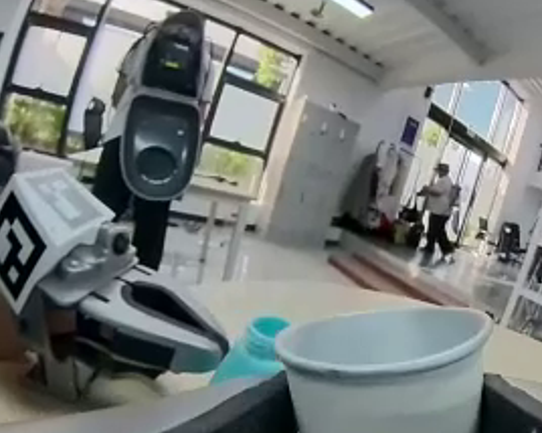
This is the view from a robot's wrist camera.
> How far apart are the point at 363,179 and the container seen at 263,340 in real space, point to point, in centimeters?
473.9 cm
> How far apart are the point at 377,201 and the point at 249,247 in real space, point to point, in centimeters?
217.2 cm
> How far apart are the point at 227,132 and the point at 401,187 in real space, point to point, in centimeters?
276.7 cm
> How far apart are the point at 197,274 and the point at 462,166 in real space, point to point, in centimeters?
455.3 cm
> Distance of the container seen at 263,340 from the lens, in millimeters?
139 mm
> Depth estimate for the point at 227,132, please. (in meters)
4.242 m
